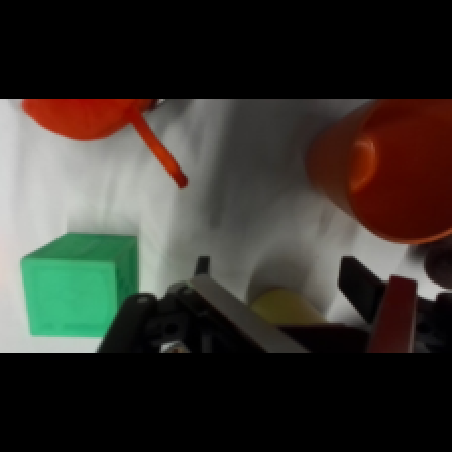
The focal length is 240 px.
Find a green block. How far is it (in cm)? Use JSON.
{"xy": [75, 285], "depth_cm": 15.9}
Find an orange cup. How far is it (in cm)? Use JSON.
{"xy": [386, 164], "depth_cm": 18.6}
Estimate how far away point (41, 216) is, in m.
0.19
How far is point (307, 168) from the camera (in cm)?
18.8
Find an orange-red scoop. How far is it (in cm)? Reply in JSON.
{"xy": [85, 120], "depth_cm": 11.0}
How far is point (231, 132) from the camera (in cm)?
18.5
